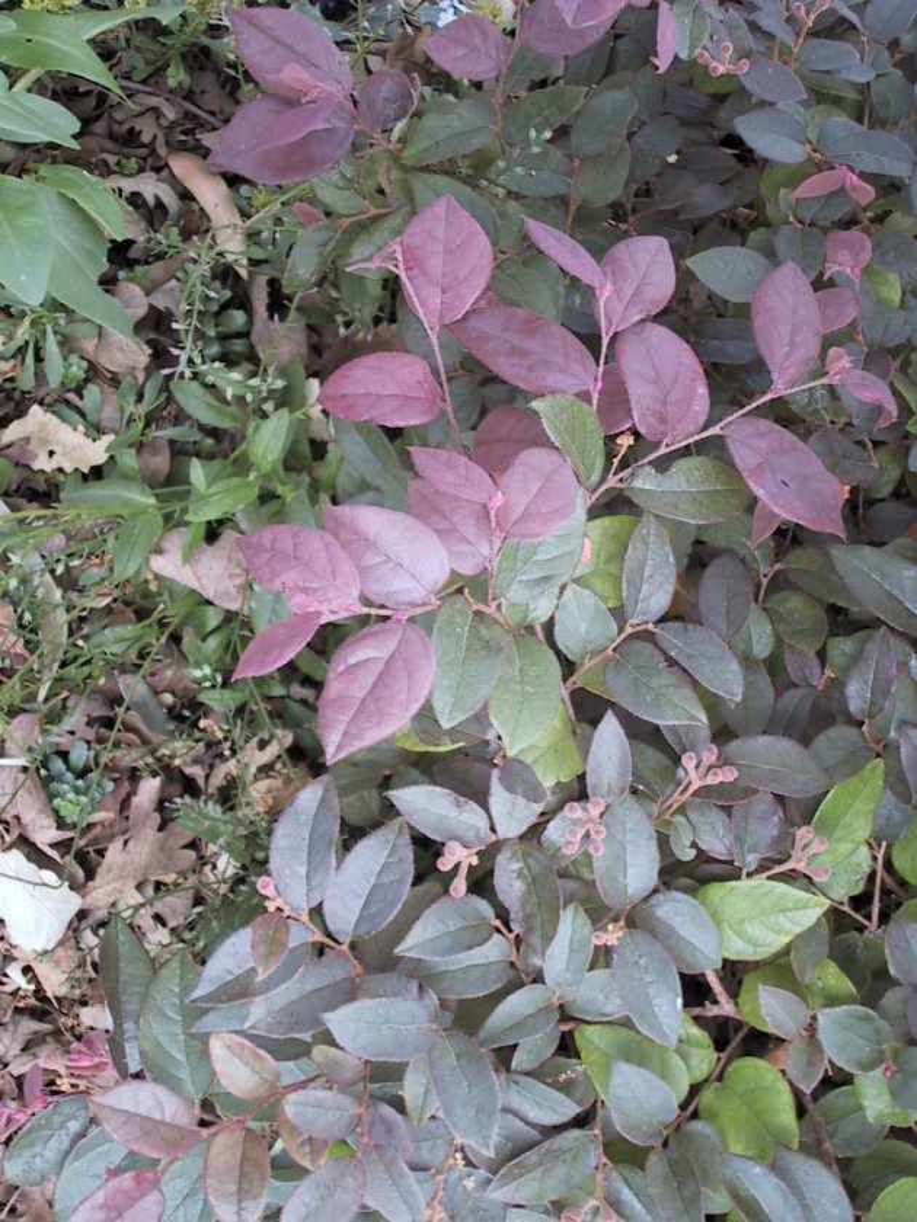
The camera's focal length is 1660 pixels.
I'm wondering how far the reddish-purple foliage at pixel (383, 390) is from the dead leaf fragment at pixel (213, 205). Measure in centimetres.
about 32.2 cm

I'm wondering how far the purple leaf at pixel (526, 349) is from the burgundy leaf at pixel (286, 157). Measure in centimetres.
about 10.5 cm

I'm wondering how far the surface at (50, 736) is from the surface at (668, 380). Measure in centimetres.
about 36.9 cm

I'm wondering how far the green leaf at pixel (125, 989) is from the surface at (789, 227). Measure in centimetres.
about 33.6 cm

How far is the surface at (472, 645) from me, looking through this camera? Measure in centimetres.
about 46.6 cm

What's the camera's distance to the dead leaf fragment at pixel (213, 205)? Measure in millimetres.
about 776 mm

